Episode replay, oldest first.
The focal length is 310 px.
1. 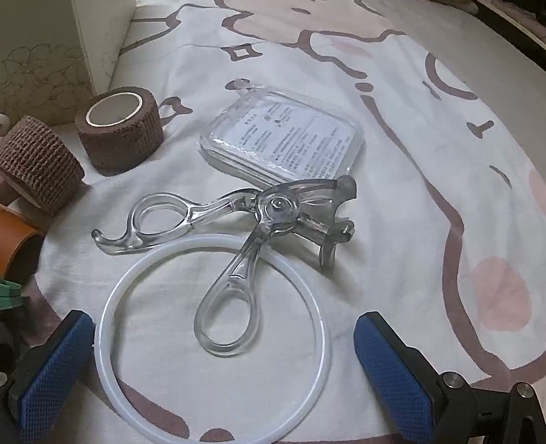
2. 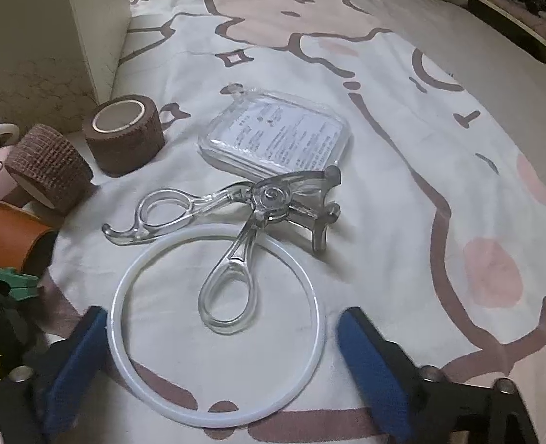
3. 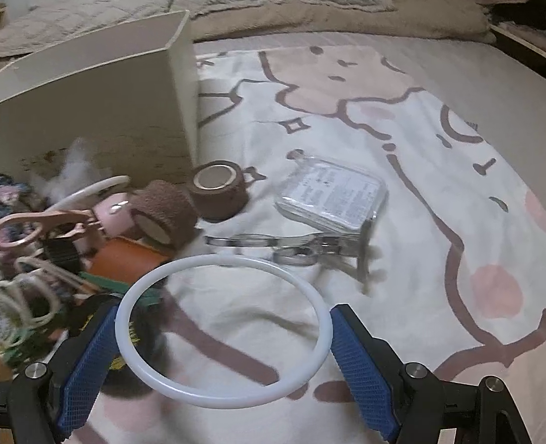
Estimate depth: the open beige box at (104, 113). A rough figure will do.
186 millimeters
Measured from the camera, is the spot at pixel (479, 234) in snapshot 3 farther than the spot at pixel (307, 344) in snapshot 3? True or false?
True
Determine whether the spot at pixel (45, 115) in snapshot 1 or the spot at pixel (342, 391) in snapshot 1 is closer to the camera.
The spot at pixel (342, 391) in snapshot 1
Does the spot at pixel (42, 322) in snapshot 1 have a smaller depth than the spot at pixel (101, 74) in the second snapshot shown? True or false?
True
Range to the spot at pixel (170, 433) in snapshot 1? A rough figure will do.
74 millimeters
